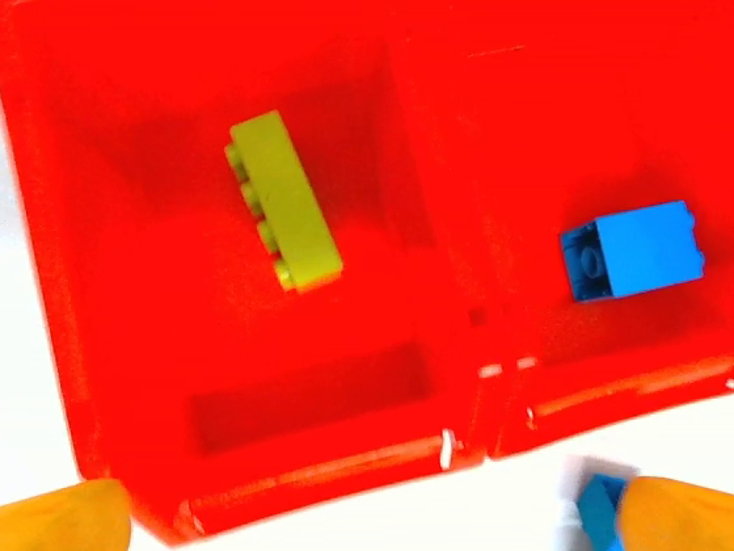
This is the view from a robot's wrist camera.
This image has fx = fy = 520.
Does a 2 cm opening suffice to grasp the big blue brick @ x=621, y=255 across its width? Reply YES or NO.
NO

Tell me the distance between the camera and the big blue brick @ x=621, y=255.
19.8 cm

So how far away from us is the studs-up green brick @ x=278, y=196 in this picture?
18.7 cm

